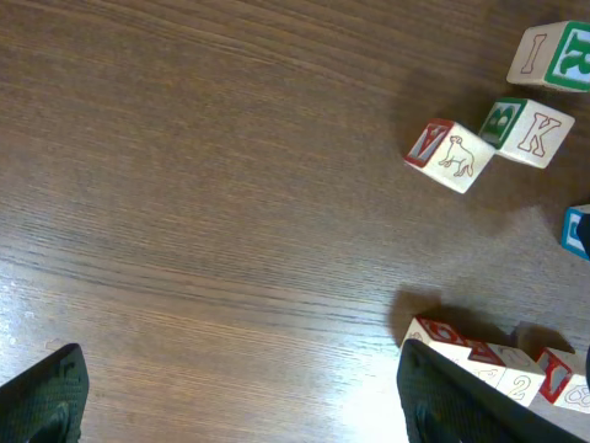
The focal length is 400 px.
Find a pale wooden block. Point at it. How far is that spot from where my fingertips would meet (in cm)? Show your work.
Where the fingertips would meet: pixel (242, 363), depth ≈ 9.5 cm
Pale wooden block: pixel (450, 154), depth ≈ 21.9 cm
Forward = object depth − fingertip depth = 21.9 − 9.5 = 12.4 cm
Right of the fingertips ≈ 11.3 cm
Down from the fingertips ≈ -7.1 cm
Straight-line distance = √(forward² + right² + down²) = √(12.4² + 11.3² + (-7.1)²) = 18.2 cm
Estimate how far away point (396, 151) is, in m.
0.249
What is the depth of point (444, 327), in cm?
28.2
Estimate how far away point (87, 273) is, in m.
0.270
